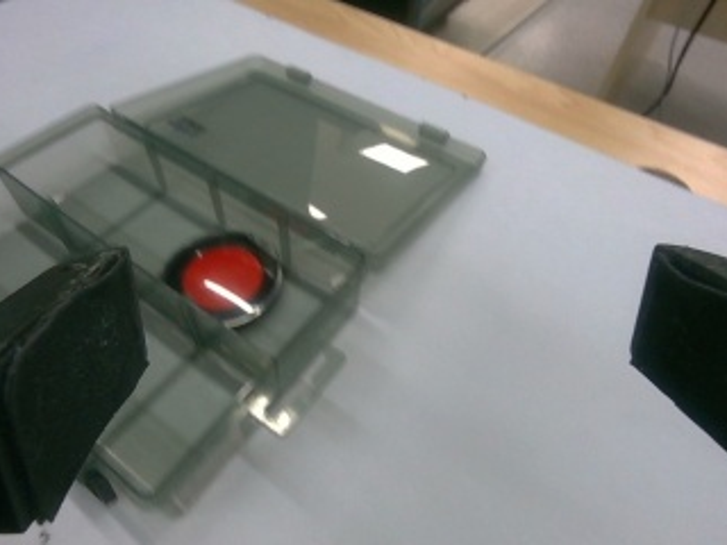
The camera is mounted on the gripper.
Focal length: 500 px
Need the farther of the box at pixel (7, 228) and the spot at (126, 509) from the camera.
the box at pixel (7, 228)
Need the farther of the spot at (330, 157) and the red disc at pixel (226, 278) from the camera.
the spot at (330, 157)
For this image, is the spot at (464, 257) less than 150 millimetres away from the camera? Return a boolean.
false
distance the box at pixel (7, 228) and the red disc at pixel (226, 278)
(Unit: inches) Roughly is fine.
5 inches
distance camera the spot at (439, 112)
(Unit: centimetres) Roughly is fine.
37 centimetres
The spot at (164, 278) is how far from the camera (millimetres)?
256 millimetres
